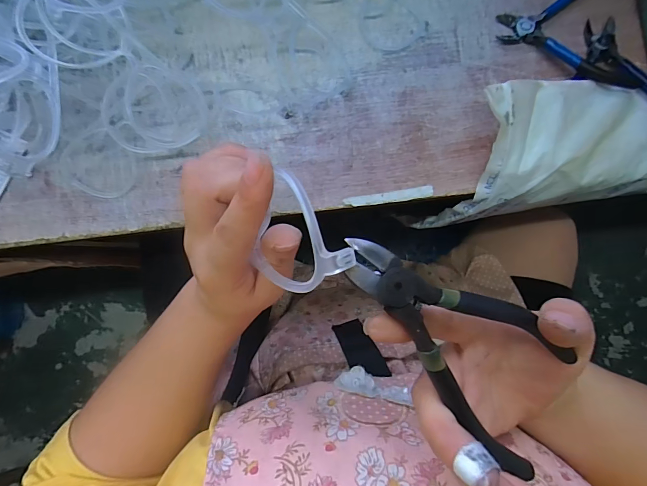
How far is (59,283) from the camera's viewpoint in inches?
45.39

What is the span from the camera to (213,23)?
0.32 meters

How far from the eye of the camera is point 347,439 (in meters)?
0.21

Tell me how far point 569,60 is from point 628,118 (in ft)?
0.23

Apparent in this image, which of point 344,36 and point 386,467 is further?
point 344,36

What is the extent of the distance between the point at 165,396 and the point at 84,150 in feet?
0.74

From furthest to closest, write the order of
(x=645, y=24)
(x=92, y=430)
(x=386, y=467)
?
(x=645, y=24) > (x=92, y=430) > (x=386, y=467)

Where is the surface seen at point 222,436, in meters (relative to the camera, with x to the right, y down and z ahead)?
(-0.062, 0.119, 0.227)

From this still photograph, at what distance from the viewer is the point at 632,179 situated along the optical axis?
0.951 feet

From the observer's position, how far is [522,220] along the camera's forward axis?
1.624 ft

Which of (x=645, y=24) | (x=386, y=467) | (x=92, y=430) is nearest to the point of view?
(x=386, y=467)

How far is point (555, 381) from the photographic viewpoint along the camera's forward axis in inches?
7.09

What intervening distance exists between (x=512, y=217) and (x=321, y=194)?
13.36 inches

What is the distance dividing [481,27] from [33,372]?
4.617ft

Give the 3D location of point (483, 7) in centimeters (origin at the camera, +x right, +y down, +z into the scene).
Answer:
(14.7, -21.6, 30.3)

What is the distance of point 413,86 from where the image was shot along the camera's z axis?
0.30 m

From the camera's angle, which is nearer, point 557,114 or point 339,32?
point 557,114

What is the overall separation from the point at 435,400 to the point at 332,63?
0.28 metres

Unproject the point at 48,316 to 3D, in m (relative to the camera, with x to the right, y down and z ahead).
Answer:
(-0.816, 0.216, 1.099)

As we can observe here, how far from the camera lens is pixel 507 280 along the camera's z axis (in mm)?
471

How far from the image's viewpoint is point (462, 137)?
0.989 feet

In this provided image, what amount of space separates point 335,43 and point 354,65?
0.089 ft

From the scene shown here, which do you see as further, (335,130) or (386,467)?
(335,130)
